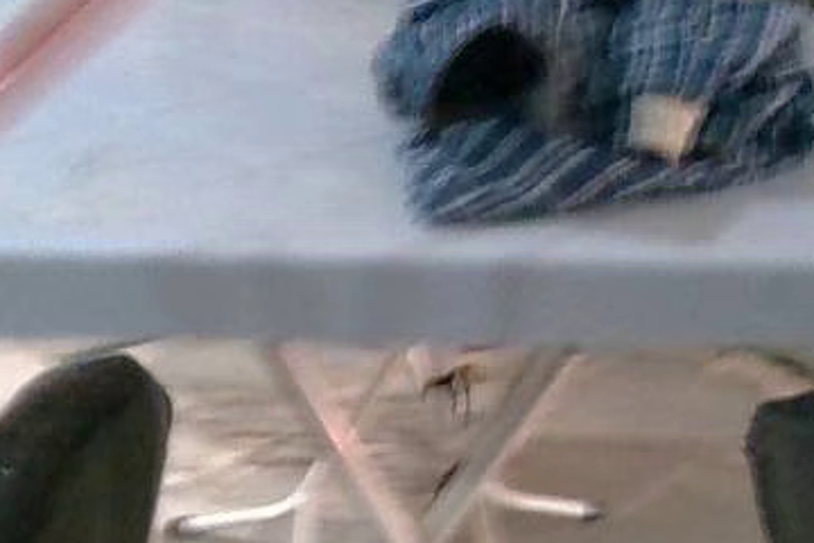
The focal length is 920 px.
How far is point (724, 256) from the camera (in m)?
0.351
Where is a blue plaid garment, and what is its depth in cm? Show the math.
Position in the image: (521, 57)
Edges: (380, 86), (795, 21)
Size in pixels = √((795 - 380)² + (86 - 21)²) = 420 px
Real size ≈ 17.7 cm
Distance = focal length · real size / size in pixels = 920 · 17.7 / 420 = 38.8 cm
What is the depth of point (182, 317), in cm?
34.5
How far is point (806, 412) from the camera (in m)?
0.092
